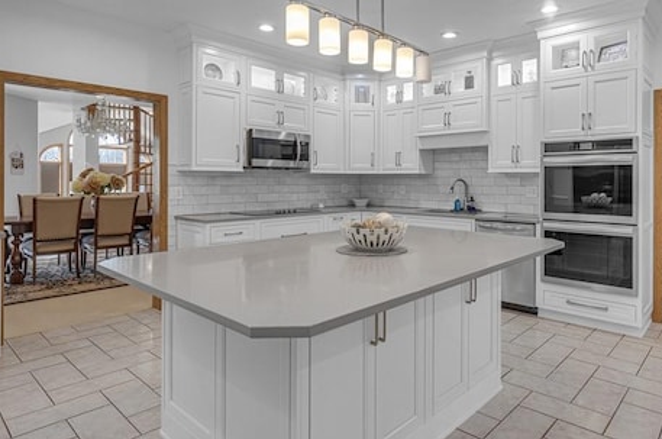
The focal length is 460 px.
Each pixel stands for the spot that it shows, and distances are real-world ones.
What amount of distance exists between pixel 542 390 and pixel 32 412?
9.39 feet

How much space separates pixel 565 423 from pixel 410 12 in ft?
10.2

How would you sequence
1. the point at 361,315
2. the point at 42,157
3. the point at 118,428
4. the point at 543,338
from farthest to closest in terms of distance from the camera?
the point at 42,157 > the point at 543,338 > the point at 118,428 > the point at 361,315

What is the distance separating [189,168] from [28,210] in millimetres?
3268

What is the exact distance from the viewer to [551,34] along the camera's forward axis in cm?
377

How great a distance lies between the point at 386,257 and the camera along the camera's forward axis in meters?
2.14

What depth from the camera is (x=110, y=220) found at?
6.00 m

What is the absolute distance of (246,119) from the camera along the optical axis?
469 cm

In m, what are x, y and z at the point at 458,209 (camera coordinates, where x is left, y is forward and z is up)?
(-1.43, 5.03, 0.12)

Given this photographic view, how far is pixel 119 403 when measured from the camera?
9.08 feet

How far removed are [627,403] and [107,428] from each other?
279cm

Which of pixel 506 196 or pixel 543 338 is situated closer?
pixel 543 338

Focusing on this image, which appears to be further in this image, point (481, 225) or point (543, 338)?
point (481, 225)

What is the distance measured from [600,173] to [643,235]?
2.04 ft

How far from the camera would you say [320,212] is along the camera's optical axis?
5.17m

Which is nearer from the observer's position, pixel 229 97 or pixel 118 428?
pixel 118 428

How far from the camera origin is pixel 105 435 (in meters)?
2.45

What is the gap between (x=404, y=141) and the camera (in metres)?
5.37

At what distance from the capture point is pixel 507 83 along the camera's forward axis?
14.5 ft

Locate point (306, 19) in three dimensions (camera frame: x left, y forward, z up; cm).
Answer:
(11, 203, 90)

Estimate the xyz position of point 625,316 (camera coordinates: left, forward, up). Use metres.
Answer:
(-2.35, 3.52, -0.77)

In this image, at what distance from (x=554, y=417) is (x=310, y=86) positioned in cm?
410

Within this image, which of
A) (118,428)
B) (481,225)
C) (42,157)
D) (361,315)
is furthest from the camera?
(42,157)
